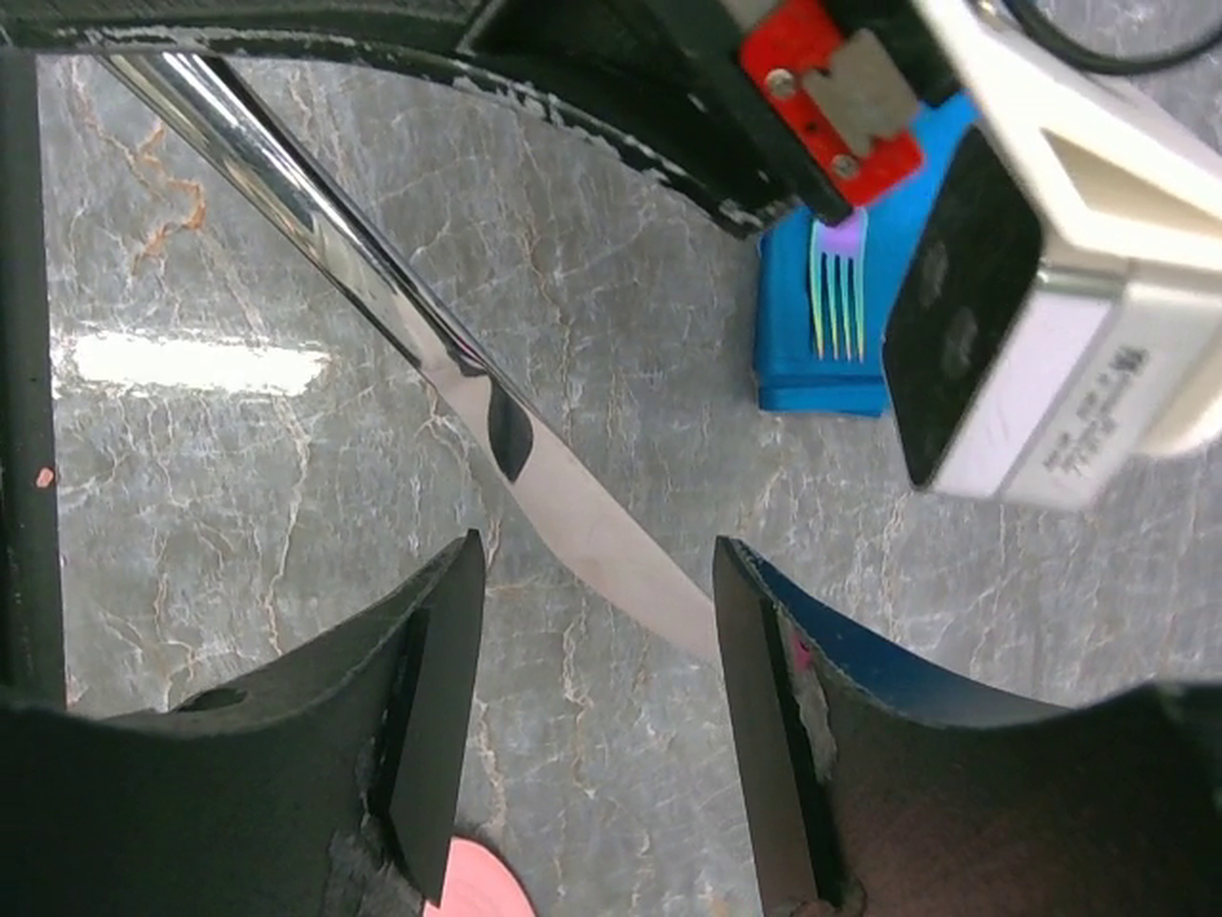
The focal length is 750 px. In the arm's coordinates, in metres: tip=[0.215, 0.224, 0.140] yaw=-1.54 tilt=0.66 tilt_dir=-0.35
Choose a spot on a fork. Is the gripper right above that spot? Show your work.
Fork: pixel (837, 247)
Going straight down, the gripper lands at: (579, 539)
Offset right in the image ≈ 0.123 m
Offset up in the image ≈ 0.063 m
Image right, in the arm's axes = (cos(yaw), sin(yaw)) = (cos(-1.54), sin(-1.54)) = (0.031, -1.000)
Image up, in the arm's axes = (-sin(yaw), cos(yaw)) = (1.000, 0.031)
Move = offset right · image right + offset up · image up = 0.123 · (0.031, -1.000) + 0.063 · (1.000, 0.031) = (0.067, -0.121) m
Target = tip + move = (0.215, 0.224) + (0.067, -0.121) = (0.282, 0.103) m
Distance to move = √(0.067² + (-0.121)²) = 0.138 m
Lined up (within 0.02 m)? 0.138 ≥ 0.02, so no
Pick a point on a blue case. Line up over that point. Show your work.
Blue case: pixel (795, 381)
Going straight down, the gripper lands at: (579, 539)
Offset right in the image ≈ 0.105 m
Offset up in the image ≈ 0.016 m
Image right, in the arm's axes = (cos(yaw), sin(yaw)) = (cos(-1.54), sin(-1.54)) = (0.031, -1.000)
Image up, in the arm's axes = (-sin(yaw), cos(yaw)) = (1.000, 0.031)
Move = offset right · image right + offset up · image up = 0.105 · (0.031, -1.000) + 0.016 · (1.000, 0.031) = (0.019, -0.105) m
Target = tip + move = (0.215, 0.224) + (0.019, -0.105) = (0.234, 0.119) m
Distance to move = √(0.019² + (-0.105)²) = 0.107 m
Already lined up (within 0.02 m)? 0.107 ≥ 0.02, so no
